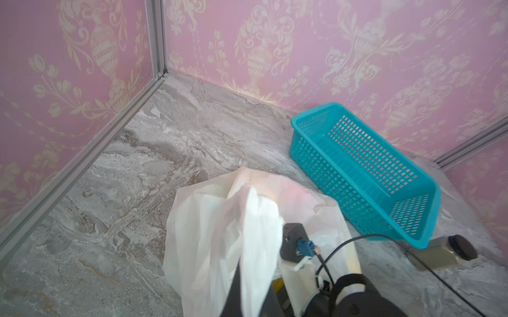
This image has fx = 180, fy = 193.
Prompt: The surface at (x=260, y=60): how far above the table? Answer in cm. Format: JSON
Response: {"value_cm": 11.4}

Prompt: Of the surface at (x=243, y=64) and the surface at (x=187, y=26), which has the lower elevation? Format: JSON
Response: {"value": "surface at (x=243, y=64)"}

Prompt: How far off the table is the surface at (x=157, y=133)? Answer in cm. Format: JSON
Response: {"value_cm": 0.0}

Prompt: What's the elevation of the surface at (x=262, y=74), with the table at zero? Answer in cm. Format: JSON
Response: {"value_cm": 7.6}

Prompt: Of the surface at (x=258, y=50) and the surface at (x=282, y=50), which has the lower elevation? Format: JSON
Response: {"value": "surface at (x=258, y=50)"}

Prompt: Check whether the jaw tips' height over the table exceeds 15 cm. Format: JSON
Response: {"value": true}

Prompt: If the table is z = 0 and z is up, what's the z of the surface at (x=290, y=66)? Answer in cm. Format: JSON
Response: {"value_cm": 12.9}

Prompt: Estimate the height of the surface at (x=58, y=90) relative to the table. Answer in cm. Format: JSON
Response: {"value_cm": 8.6}

